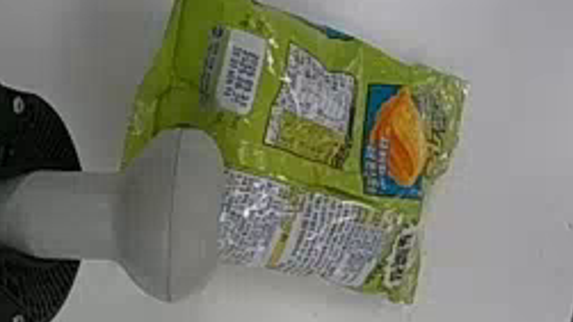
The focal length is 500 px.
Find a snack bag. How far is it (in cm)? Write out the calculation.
Pixel: (332, 119)
Edges: (251, 263), (333, 31)
Apparent span = sqrt((333 - 251)^2 + (263 - 31)^2) = 246 px
Physical span: about 14.5 cm
Depth = focal length * physical span / apparent span = 500 * 14.5 / 246 = 29.5 cm
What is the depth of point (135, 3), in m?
0.275
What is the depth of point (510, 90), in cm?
41.4
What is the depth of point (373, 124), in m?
0.303
